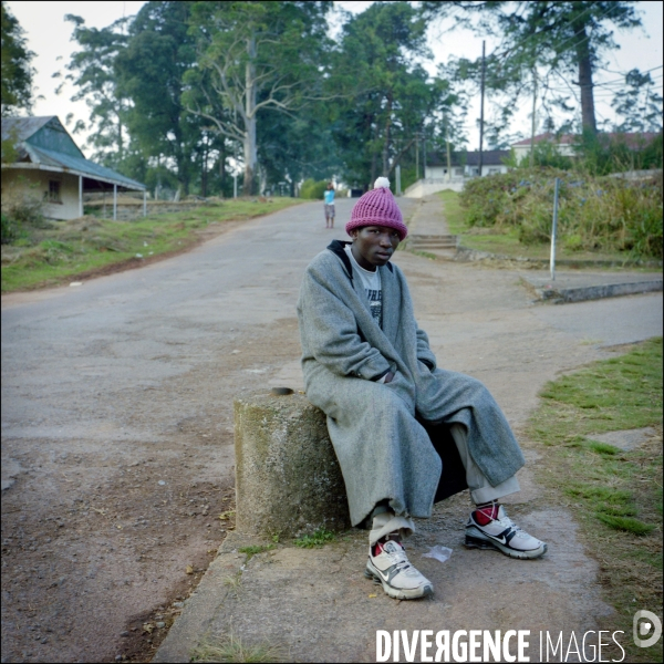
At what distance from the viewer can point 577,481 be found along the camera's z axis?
419 centimetres

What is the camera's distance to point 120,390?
269 inches

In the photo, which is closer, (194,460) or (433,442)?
(433,442)

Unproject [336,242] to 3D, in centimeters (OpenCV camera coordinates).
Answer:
(2, -41, 356)

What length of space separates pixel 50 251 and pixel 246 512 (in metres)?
15.7

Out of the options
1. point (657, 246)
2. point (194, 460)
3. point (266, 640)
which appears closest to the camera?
point (266, 640)

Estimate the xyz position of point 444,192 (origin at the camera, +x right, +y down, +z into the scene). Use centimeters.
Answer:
(660, -823, 4516)

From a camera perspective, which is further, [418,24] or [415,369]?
[418,24]

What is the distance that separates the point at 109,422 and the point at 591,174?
678 inches

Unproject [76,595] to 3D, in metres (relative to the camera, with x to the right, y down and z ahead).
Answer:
(-1.13, 1.17, 3.39)

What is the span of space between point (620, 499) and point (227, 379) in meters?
4.14

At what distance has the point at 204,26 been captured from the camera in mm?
37938

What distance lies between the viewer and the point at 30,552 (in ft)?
12.4

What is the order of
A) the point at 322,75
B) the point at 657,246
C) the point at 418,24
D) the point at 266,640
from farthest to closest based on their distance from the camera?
1. the point at 322,75
2. the point at 418,24
3. the point at 657,246
4. the point at 266,640

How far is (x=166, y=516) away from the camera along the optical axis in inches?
166

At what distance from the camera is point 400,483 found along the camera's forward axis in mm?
2990

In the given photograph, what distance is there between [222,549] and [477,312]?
27.8 ft

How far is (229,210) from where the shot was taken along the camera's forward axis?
30.8m

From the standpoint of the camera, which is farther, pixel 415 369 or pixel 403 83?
pixel 403 83

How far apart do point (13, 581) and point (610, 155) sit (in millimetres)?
20116

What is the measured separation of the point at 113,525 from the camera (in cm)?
409

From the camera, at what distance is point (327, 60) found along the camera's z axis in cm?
3825

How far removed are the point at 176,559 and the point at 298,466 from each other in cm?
83
